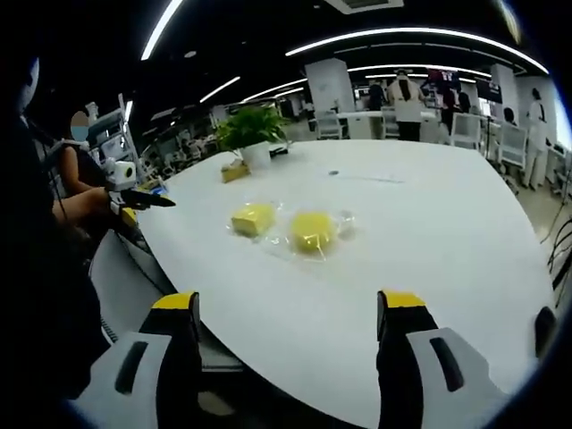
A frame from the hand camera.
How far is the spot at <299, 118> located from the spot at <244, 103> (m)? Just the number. 1.76
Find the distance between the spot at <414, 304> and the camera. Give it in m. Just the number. 0.07
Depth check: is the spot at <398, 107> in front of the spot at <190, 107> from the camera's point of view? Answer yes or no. yes
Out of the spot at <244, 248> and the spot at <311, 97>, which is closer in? spot at <244, 248>
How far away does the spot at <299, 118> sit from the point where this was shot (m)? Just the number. 5.13
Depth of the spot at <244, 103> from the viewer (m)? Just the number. 4.97
